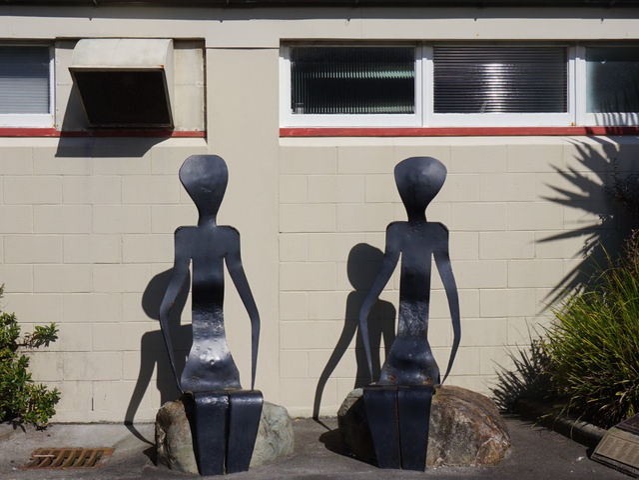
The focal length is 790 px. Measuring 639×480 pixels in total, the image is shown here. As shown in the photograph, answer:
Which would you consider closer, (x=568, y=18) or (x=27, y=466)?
(x=27, y=466)

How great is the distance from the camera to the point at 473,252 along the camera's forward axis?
6.48 meters

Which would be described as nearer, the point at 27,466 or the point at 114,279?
the point at 27,466

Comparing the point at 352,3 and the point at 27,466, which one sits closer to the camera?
the point at 27,466

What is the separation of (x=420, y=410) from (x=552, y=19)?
3.50m

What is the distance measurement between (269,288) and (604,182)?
9.52 feet

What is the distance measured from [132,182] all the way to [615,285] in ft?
12.7

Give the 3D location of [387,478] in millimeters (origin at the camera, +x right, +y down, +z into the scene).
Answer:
(427, 1488, 4945)

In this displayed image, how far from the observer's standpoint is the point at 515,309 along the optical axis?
6520 mm

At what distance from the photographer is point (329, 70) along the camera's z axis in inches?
259

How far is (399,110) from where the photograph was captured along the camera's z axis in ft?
21.6

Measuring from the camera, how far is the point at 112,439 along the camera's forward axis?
5984 millimetres

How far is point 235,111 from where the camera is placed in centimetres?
636

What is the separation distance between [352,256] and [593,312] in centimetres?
189

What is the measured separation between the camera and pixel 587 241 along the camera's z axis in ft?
21.5

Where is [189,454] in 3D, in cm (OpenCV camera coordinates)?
(-84, 138, 511)

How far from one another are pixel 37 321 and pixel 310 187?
242 centimetres

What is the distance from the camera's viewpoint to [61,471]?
5.23 metres

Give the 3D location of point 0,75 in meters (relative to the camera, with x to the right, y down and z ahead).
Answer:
(-2.60, -1.34, 6.45)

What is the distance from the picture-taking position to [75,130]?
637cm

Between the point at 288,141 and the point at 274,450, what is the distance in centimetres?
248
